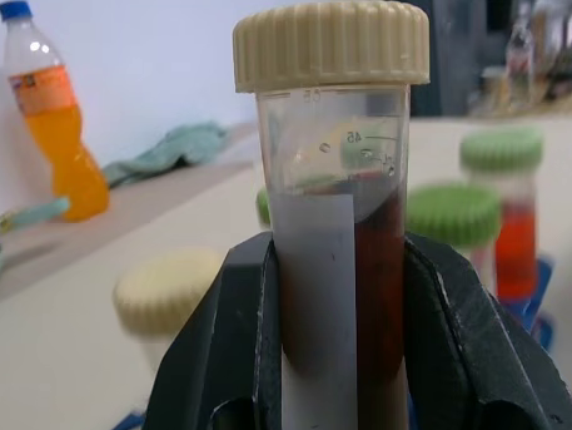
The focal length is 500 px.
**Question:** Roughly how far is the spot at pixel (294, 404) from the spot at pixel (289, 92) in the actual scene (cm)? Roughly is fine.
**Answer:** 5 cm.

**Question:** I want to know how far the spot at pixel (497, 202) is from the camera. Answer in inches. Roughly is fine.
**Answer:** 6 in.

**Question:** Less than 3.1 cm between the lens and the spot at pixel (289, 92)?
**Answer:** Nope.

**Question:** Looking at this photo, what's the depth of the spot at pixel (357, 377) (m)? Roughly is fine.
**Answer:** 0.08 m.

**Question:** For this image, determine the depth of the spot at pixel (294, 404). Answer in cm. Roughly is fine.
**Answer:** 9 cm.

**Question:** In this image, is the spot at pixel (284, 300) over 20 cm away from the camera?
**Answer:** Nope.

